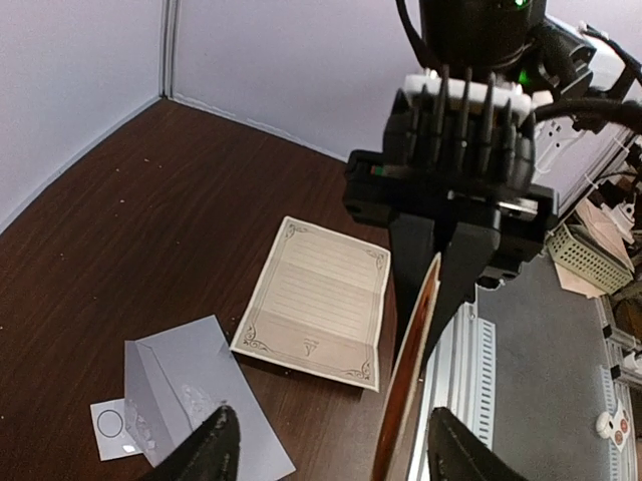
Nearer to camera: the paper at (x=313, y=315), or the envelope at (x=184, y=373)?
envelope
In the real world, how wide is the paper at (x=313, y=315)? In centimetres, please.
18.5
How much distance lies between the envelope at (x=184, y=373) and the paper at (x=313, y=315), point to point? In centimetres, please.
19.1
